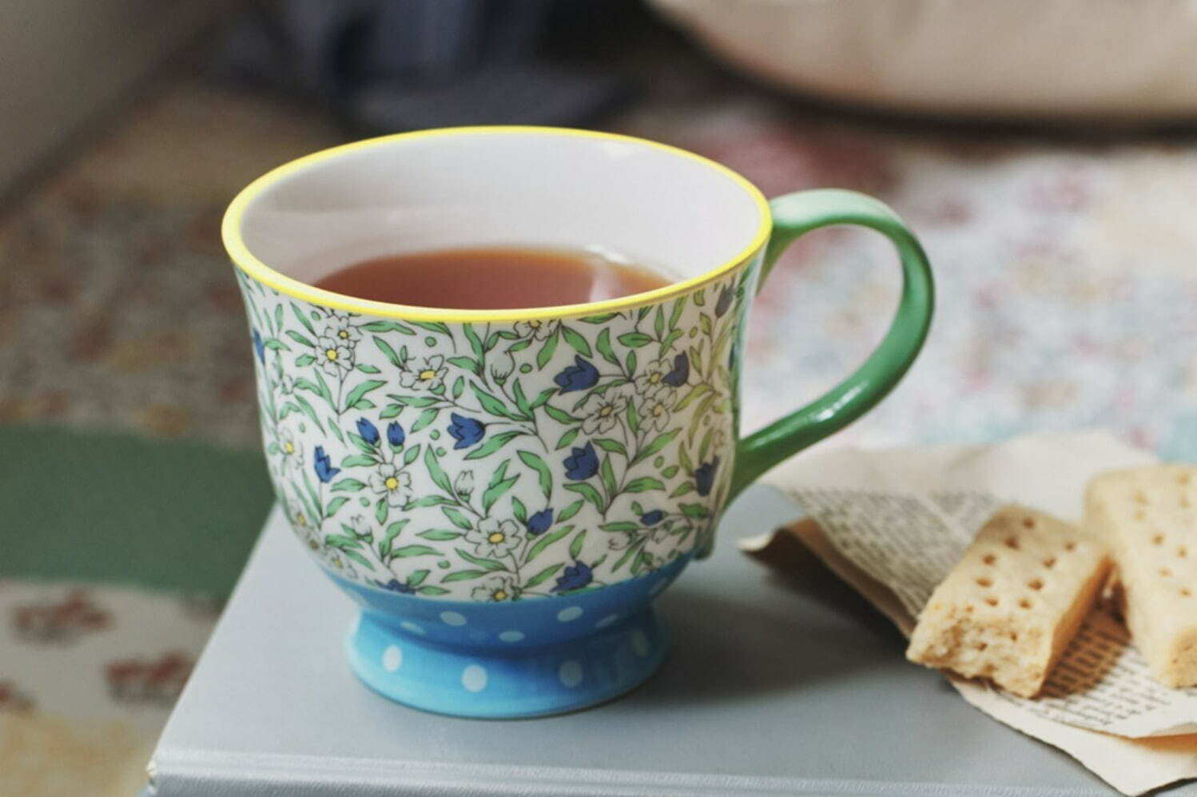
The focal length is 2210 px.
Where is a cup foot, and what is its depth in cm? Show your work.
Pixel: (507, 670)
Edge pixels: (355, 672), (660, 665)
Size in pixels = sqrt((660 - 355)**2 + (672 - 665)**2) = 305 px
Physical size ~ 5.9 cm
Distance from the camera = focal length * physical size / size in pixels = 2210 * 5.9 / 305 = 42.8 cm
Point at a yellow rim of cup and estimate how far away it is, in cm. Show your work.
Pixel: (436, 312)
Edge pixels: (225, 240), (771, 226)
Size in pixels = sqrt((771 - 225)**2 + (240 - 226)**2) = 546 px
Physical size ~ 9.7 cm
Distance from the camera = focal length * physical size / size in pixels = 2210 * 9.7 / 546 = 39.3 cm
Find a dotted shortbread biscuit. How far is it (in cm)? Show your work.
Pixel: (1012, 602)
Edge pixels: (937, 667), (1081, 533)
Size in pixels = sqrt((1081 - 937)**2 + (667 - 533)**2) = 197 px
Physical size ~ 3.8 cm
Distance from the camera = focal length * physical size / size in pixels = 2210 * 3.8 / 197 = 42.6 cm
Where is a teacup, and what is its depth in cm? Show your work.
Pixel: (524, 405)
Edge pixels: (347, 648), (735, 175)
Size in pixels = sqrt((735 - 347)**2 + (648 - 175)**2) = 612 px
Physical size ~ 11.3 cm
Distance from the camera = focal length * physical size / size in pixels = 2210 * 11.3 / 612 = 40.8 cm
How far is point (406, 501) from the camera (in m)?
0.40
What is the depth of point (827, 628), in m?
0.46
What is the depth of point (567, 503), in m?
0.40
